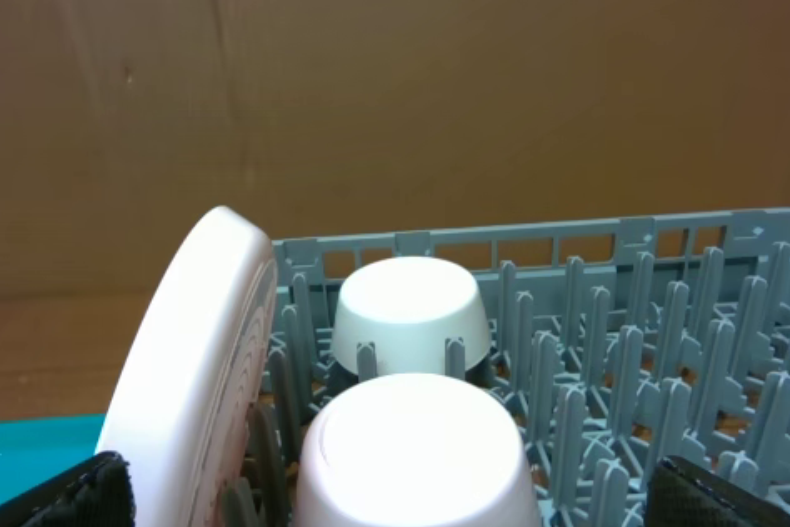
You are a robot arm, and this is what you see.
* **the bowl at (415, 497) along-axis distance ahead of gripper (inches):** 3.3
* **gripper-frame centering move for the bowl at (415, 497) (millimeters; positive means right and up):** [11, -91]
